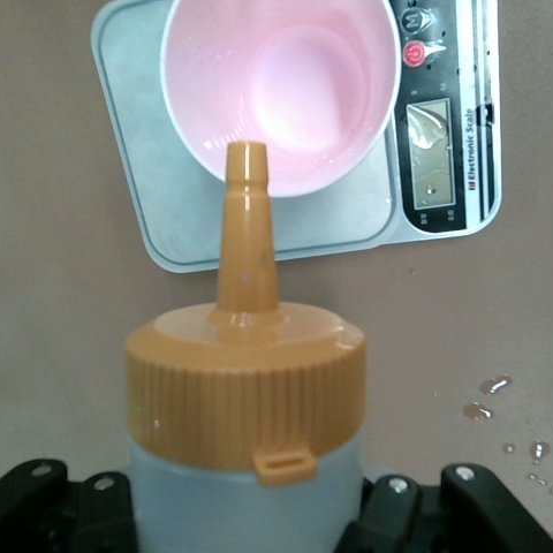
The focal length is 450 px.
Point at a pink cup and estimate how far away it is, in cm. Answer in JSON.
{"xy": [298, 77], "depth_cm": 20.7}
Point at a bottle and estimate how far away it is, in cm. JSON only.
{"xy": [244, 383], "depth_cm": 9.9}
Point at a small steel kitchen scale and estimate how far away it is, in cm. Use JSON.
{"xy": [426, 183], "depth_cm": 23.8}
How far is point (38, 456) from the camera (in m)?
0.375
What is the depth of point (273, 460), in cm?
9.3
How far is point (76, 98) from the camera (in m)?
0.272
